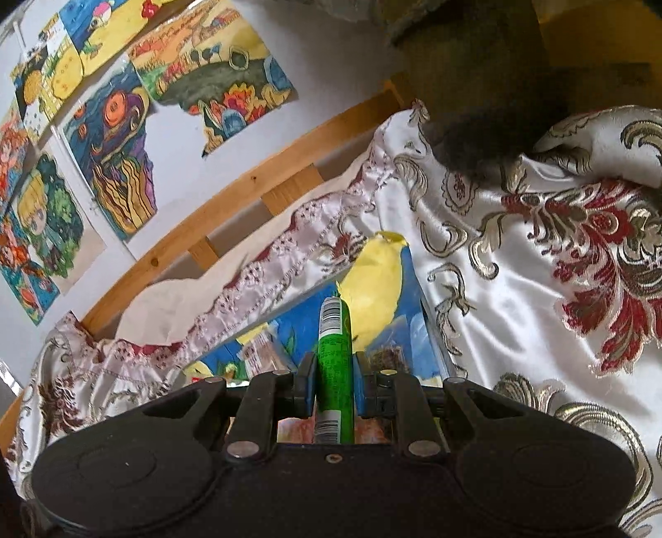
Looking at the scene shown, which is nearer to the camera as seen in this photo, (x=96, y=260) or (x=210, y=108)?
(x=210, y=108)

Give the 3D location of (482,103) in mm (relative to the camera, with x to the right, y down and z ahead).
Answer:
(103, -127, 170)

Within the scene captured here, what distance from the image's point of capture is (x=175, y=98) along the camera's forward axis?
0.50 meters

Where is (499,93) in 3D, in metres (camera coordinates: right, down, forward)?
(0.115, -0.135, 0.163)

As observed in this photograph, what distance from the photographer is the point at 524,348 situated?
6.32 inches

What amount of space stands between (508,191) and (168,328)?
1.995 feet

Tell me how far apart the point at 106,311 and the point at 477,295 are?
78.2 cm

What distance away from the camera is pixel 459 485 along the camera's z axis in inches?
1.72

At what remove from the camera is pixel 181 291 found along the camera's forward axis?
0.57 m

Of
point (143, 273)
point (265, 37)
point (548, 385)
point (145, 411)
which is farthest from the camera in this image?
point (143, 273)

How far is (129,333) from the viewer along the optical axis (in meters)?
0.54

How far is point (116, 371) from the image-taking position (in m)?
0.48

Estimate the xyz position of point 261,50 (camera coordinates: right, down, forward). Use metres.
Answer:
(-0.152, -0.482, 0.486)

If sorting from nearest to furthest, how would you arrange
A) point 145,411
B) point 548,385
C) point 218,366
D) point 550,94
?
point 145,411, point 548,385, point 550,94, point 218,366

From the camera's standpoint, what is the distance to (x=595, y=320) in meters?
0.13

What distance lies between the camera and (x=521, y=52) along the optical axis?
14.5 centimetres

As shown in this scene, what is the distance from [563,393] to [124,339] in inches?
26.24

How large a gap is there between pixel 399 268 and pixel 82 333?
76.9cm

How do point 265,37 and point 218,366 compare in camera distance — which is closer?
point 218,366

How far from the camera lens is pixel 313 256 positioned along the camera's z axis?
1.423ft

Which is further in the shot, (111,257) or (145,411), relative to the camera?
(111,257)

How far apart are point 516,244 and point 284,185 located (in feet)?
1.49

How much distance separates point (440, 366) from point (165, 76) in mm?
723
